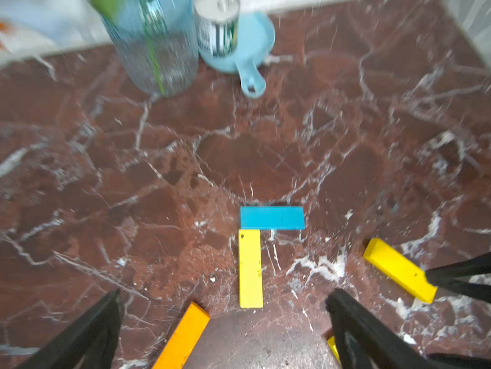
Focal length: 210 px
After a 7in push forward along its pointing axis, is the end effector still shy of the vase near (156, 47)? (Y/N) Y.
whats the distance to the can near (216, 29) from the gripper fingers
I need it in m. 0.362m.
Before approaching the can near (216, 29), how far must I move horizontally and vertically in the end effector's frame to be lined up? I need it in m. 0.014m left / 0.144m up.
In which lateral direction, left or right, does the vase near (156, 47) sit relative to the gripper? Left.
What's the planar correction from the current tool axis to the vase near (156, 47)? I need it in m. 0.096m left / 0.116m up.
